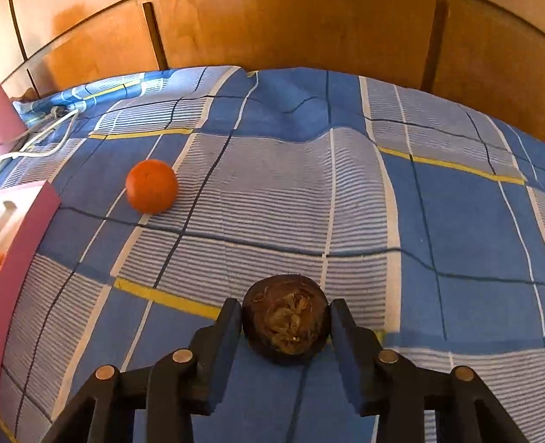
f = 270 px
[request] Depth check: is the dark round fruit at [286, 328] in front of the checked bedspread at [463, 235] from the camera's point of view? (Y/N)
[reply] Y.
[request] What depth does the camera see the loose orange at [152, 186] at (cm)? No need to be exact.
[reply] Looks like 17 centimetres.
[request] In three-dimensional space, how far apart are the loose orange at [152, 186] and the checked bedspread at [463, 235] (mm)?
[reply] About 219 millimetres apart.
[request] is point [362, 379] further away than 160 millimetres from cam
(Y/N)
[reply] N.
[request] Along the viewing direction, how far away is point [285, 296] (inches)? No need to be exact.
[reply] Looks like 5 inches.
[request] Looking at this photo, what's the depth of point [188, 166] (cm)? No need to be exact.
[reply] Roughly 21 centimetres from the viewpoint.
